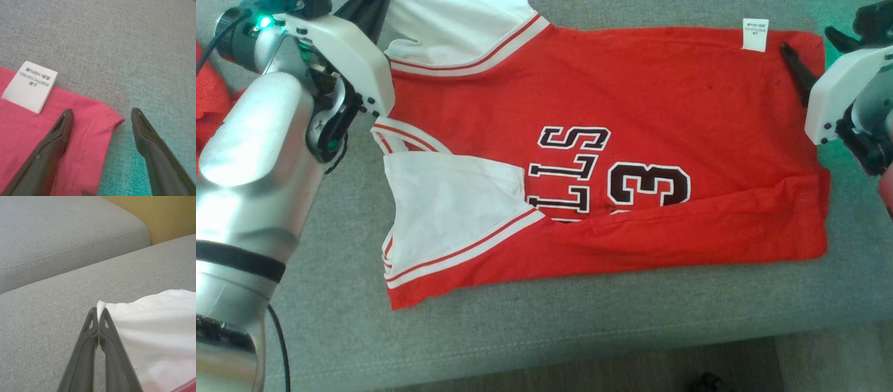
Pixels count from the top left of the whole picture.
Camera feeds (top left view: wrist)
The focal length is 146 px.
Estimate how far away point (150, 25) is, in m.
0.156
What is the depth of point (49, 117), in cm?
9.9
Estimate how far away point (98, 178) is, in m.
0.083
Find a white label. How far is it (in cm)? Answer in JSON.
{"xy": [30, 86], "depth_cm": 9.9}
